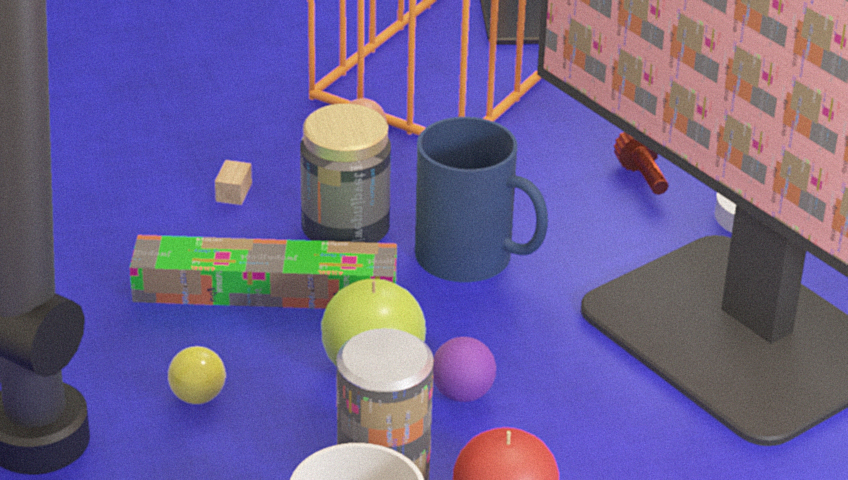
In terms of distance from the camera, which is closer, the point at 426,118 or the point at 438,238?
the point at 438,238

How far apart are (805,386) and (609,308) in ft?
0.557

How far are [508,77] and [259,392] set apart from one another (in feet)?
1.668

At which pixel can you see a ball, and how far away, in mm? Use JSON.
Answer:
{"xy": [196, 375], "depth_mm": 1479}

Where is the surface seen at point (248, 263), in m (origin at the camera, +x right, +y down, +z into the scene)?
(-0.139, 0.019, 1.590)

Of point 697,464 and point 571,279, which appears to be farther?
point 571,279

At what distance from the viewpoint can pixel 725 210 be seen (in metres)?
1.697

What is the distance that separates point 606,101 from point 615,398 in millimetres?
247

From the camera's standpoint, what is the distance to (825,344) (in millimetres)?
1565

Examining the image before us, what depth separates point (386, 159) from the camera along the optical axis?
5.351 feet

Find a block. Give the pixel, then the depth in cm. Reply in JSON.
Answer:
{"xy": [233, 182], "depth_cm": 170.8}

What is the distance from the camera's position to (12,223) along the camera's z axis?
1.332 metres

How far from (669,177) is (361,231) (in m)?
0.296

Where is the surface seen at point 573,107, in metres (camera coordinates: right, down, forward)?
(0.139, -0.123, 1.857)

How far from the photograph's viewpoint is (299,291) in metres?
1.593

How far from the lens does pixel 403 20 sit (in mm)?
1962

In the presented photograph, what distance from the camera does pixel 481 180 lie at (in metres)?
1.579

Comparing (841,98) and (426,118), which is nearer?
(841,98)

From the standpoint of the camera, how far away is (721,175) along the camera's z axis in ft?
5.000
